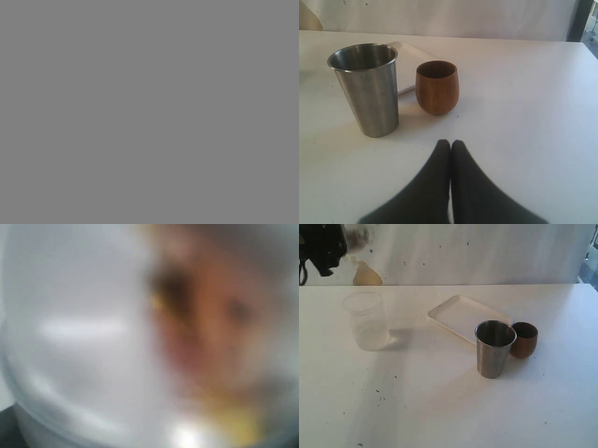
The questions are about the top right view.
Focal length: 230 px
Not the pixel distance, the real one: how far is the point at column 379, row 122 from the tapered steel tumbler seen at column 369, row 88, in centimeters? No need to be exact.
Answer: 6
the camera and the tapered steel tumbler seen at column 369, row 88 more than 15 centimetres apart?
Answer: Yep.
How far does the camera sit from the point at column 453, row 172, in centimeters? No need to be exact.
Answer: 9
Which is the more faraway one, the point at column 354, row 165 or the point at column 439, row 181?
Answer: point at column 354, row 165
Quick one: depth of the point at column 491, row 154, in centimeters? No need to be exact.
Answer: 32
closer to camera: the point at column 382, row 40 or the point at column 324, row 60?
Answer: point at column 324, row 60
